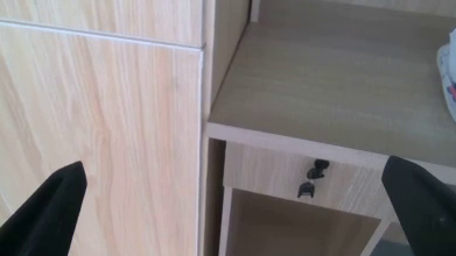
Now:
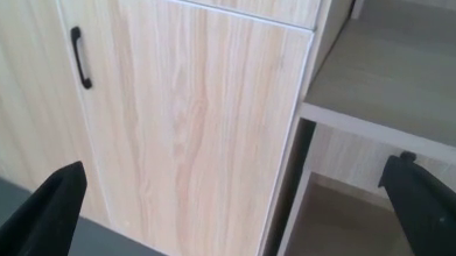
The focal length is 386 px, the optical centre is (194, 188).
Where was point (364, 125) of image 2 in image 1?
[272, 138]
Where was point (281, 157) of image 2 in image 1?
[198, 178]
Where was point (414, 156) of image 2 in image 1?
[327, 163]
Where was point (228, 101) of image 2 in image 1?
[130, 129]
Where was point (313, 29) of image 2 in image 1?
[201, 47]
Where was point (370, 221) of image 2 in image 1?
[305, 216]
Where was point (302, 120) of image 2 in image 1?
[211, 140]
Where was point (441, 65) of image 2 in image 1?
[341, 63]
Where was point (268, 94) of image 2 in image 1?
[170, 118]
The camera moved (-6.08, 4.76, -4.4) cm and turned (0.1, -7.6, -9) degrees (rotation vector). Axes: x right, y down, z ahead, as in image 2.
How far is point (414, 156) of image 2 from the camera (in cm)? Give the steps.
In image 1: (327, 163)
Lens distortion: small
Corrected for the turn = (327, 163) rotated by (-0.1, 7.6, 9) degrees = (390, 189)
Disparity in y = 189 − 156 = 33 px
Pixels from centre = 189 − 188 = 1 px
Depth = (focal length × move down − pixels from centre × move ahead) ÷ disparity = (386 × 4.76 − 1 × (-4.4)) ÷ 33 = (1837.36 − (-4.4)) ÷ 33 = 1841.76 ÷ 33 = 55.8 cm
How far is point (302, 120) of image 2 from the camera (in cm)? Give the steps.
In image 1: (211, 140)
Lens distortion: small
Corrected for the turn = (211, 140) rotated by (-0.1, 7.6, 9) degrees = (270, 147)
Disparity in x = 270 − 302 = -32 px
Pixels from centre = 270 − 194 = 76 px
Depth = (focal length × move right − pixels from centre × move ahead) ÷ disparity = (386 × (-6.08) − 76 × (-4.4)) ÷ (-32) = (-2346.88 − (-334.4)) ÷ (-32) = -2012.48 ÷ (-32) = 62.9 cm
